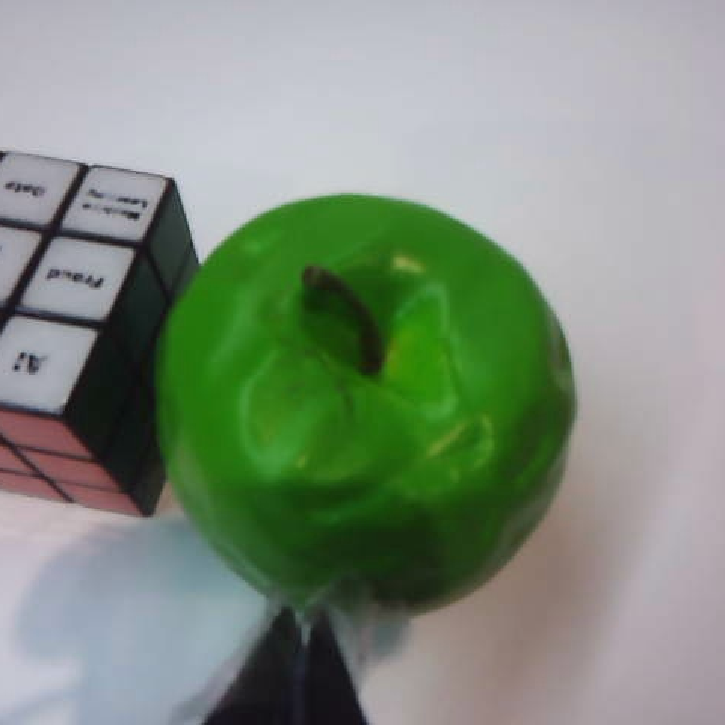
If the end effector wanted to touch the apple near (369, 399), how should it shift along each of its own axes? Right: 0.009 meters / up: 0.023 meters / forward: 0.025 meters.
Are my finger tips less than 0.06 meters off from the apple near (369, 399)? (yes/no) Yes.
